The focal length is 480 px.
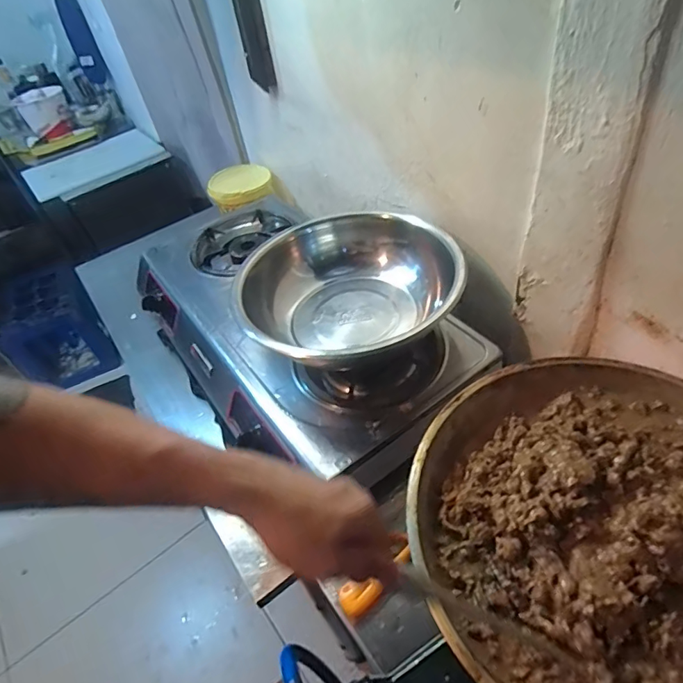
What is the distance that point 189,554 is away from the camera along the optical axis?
1458 mm

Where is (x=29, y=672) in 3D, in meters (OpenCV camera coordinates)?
(-0.788, 0.836, 1.297)

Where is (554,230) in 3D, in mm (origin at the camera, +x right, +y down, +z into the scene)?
(269, -141, 596)

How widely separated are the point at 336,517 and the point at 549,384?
0.331 m

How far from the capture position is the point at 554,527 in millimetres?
448

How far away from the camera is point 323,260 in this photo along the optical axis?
80.3 centimetres

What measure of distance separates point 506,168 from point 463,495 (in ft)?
1.351

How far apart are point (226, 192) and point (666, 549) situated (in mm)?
1068

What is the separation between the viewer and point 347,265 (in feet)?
2.679

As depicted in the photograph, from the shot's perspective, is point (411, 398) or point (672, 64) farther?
point (411, 398)

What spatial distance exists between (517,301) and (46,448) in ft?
2.009

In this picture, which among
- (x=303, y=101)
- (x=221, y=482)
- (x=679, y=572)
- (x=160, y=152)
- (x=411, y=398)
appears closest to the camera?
(x=221, y=482)

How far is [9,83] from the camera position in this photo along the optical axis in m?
1.909

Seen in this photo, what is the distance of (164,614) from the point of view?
4.432 ft

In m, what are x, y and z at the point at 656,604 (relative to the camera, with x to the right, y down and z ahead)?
(0.262, 0.219, 0.399)

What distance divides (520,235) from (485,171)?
10.2cm

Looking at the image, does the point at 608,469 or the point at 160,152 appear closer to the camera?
the point at 608,469

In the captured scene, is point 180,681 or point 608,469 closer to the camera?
point 608,469

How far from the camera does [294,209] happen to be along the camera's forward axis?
1185mm

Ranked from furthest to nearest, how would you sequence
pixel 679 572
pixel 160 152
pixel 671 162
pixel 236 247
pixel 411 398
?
pixel 160 152 → pixel 236 247 → pixel 411 398 → pixel 671 162 → pixel 679 572

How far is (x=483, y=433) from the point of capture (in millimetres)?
554

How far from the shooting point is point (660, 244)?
504 mm

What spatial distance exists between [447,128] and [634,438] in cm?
47.5
